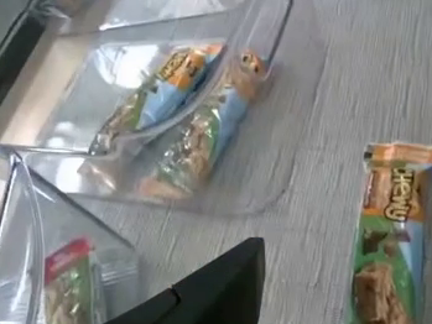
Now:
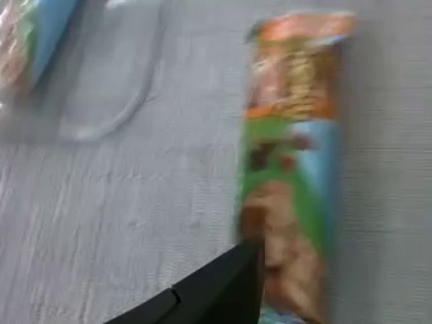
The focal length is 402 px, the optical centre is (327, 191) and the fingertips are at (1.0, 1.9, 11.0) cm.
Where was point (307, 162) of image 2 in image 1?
[405, 251]
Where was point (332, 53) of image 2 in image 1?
[423, 176]
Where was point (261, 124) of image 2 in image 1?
[371, 220]
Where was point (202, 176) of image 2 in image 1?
[323, 251]
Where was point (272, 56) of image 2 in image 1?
[380, 172]
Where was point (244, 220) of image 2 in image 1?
[357, 287]
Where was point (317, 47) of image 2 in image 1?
[413, 170]
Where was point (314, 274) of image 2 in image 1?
out of view
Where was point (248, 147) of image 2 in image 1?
[362, 235]
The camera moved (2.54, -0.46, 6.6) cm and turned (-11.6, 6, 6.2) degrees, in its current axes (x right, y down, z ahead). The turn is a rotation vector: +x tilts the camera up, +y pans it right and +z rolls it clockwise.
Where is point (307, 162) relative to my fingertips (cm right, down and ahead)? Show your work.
Match in image 1: (405, 251)
Lens distortion: small
Corrected for the turn = (405, 251) rotated by (11.6, -6, -6.2) degrees = (363, 163)
Disparity in x = 363 − 307 = 56 px
Pixels from centre = 363 − 327 = 36 px
Depth = (focal length × move right − pixels from centre × move ahead) ÷ disparity = (402 × 2.54 − 36 × 6.6) ÷ 56 = (1021.08 − 237.6) ÷ 56 = 783.48 ÷ 56 = 14.0 cm
Right of the camera = (x − centre x) × depth ÷ focal length = (307 − 327) × 14.0 ÷ 402 = -0.7 cm
Down from the camera = (y − centre y) × depth ÷ focal length = (162 − 191) × 14.0 ÷ 402 = -1.0 cm
Offset = (right, down, depth) − fingertips = (-0.7, -1.0, 14.0) − (1.0, 1.9, 11.0) = (-1.7, -2.9, 3.0) cm
Between the fingers? no
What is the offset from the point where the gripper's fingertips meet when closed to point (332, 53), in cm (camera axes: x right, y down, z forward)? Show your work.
Match in image 1: (423, 176)
Lens distortion: small
Corrected for the turn = (423, 176) rotated by (11.6, -6, -6.2) degrees = (375, 86)
Disparity in x = 375 − 332 = 43 px
Pixels from centre = 375 − 327 = 48 px
Depth = (focal length × move right − pixels from centre × move ahead) ÷ disparity = (402 × 2.54 − 48 × 6.6) ÷ 43 = (1021.08 − 316.8) ÷ 43 = 704.28 ÷ 43 = 16.4 cm
Right of the camera = (x − centre x) × depth ÷ focal length = (332 − 327) × 16.4 ÷ 402 = 0.2 cm
Down from the camera = (y − centre y) × depth ÷ focal length = (53 − 191) × 16.4 ÷ 402 = -5.6 cm
Offset = (right, down, depth) − fingertips = (0.2, -5.6, 16.4) − (1.0, 1.9, 11.0) = (-0.8, -7.5, 5.4) cm
Between the fingers? no
